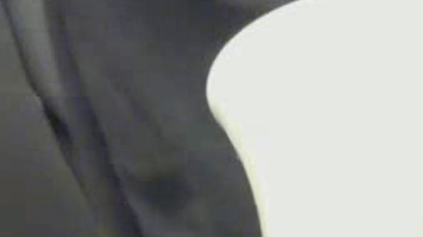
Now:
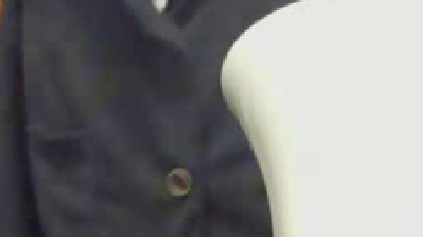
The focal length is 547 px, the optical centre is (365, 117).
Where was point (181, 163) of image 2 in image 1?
hidden
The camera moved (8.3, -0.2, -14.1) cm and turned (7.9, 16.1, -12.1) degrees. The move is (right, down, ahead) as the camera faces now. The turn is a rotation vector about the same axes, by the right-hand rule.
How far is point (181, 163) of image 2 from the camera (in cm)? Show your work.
Same point in image 1: hidden, so can't triangulate
Depth by eye ≈ 38.6 cm
